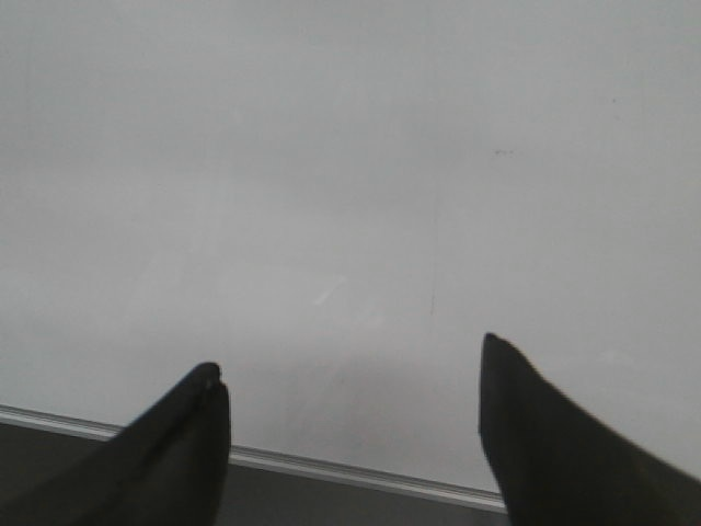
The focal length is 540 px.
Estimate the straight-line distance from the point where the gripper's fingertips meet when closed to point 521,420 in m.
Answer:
0.036

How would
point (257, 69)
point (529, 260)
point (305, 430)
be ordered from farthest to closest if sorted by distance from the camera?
point (305, 430), point (529, 260), point (257, 69)

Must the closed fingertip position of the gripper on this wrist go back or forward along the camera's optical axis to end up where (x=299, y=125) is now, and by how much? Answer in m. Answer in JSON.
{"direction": "forward", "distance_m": 0.158}

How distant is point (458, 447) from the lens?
0.368m

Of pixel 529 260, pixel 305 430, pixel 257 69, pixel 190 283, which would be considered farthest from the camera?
pixel 305 430

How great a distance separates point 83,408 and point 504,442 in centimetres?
37.9

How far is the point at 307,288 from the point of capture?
0.322 m

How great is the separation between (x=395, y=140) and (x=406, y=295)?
93 mm

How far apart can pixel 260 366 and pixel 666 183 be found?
25.6cm

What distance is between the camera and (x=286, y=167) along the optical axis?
0.286 m

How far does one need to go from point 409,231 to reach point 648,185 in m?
0.119

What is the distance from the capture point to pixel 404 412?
35.9cm

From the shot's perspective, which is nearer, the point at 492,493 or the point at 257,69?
the point at 257,69

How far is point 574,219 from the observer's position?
280mm

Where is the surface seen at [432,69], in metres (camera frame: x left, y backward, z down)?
(-0.040, -0.254, -0.085)

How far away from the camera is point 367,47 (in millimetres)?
253

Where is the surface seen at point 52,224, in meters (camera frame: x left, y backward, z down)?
(0.174, -0.321, -0.016)

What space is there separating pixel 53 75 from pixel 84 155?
0.139ft

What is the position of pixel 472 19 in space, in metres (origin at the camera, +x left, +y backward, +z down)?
(-0.056, -0.242, -0.103)

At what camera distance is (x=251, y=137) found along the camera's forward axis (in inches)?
11.05

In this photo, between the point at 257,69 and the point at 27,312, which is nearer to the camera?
the point at 257,69

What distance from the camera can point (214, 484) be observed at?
4.09 inches

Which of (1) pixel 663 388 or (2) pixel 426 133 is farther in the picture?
(1) pixel 663 388

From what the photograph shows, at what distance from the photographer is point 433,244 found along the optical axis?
0.298 meters

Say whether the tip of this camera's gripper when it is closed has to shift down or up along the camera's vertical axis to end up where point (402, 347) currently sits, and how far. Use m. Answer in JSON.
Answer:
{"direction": "down", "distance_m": 0.028}

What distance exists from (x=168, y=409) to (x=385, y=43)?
0.207 meters

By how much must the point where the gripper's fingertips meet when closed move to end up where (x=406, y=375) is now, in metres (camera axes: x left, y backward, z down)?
(-0.035, -0.227, 0.047)
